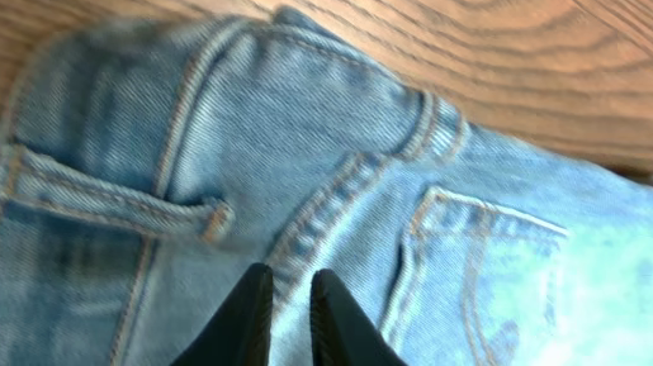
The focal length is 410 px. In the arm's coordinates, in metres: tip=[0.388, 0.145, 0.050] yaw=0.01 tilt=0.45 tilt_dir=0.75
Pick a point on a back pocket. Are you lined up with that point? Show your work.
Back pocket: at (472, 315)
Going straight down, the gripper lands at: (243, 216)
Offset right in the image ≈ 0.112 m
Offset up in the image ≈ -0.066 m
Image right, in the arm's axes = (cos(yaw), sin(yaw)) = (cos(0.01), sin(0.01)) = (1.000, 0.010)
Image up, in the arm's axes = (-sin(yaw), cos(yaw)) = (-0.010, 1.000)
Move = offset right × image right + offset up × image up = 0.112 × (1.000, 0.010) + (-0.066) × (-0.010, 1.000) = (0.113, -0.065) m
New position = tip + move = (0.388, 0.145) + (0.113, -0.065) = (0.501, 0.080) m
Length of the move = √(0.113² + (-0.065)²) = 0.130 m
Lined up (within 0.02 m)? 0.130 ≥ 0.02, so no
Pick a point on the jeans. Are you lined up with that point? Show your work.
Jeans: at (209, 146)
Going straight down, the gripper lands at: (243, 216)
Offset right in the image ≈ -0.011 m
Offset up in the image ≈ 0.025 m
Image right, in the arm's axes = (cos(yaw), sin(yaw)) = (cos(0.01), sin(0.01)) = (1.000, 0.010)
Image up, in the arm's axes = (-sin(yaw), cos(yaw)) = (-0.010, 1.000)
Move = offset right × image right + offset up × image up = -0.011 × (1.000, 0.010) + 0.025 × (-0.010, 1.000) = (-0.011, 0.025) m
New position = tip + move = (0.388, 0.145) + (-0.011, 0.025) = (0.377, 0.170) m
Length of the move = √((-0.011)² + 0.025²) = 0.027 m
Lined up (within 0.02 m)? 0.027 ≥ 0.02, so no
